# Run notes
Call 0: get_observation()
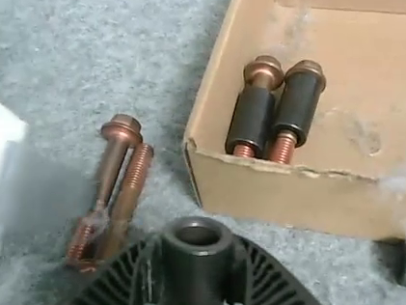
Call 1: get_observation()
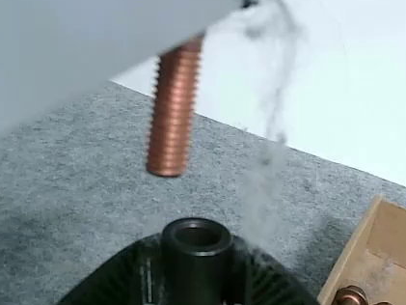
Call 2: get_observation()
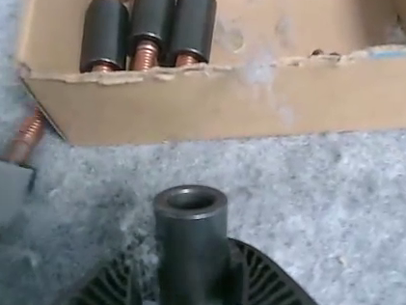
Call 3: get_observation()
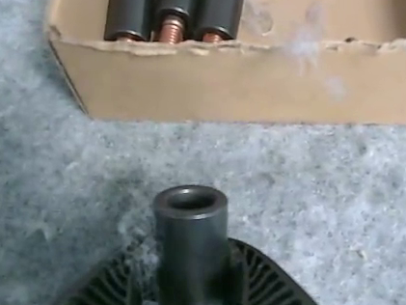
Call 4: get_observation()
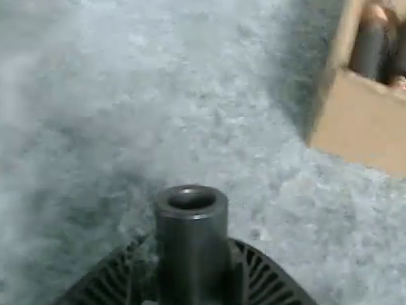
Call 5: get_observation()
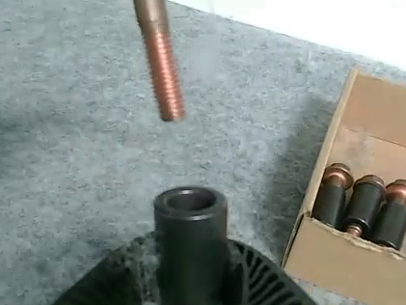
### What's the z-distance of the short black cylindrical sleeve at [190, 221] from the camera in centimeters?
10.0 cm

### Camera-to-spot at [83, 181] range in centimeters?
26.8 cm

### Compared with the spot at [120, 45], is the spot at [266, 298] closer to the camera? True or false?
true

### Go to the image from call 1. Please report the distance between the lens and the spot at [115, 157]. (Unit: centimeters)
42.1 cm

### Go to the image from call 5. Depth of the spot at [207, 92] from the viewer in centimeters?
37.1 cm

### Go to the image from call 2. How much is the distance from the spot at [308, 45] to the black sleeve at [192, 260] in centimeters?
13.7 cm

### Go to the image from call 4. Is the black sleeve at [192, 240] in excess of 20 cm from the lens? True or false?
false

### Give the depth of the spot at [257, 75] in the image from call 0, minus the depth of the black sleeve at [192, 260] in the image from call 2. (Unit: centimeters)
12.2 cm

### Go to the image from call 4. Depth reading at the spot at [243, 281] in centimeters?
10.6 cm

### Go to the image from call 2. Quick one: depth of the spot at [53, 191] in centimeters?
17.3 cm

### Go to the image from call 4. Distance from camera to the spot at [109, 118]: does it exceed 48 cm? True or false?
false

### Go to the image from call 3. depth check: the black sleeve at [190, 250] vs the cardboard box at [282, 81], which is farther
the cardboard box

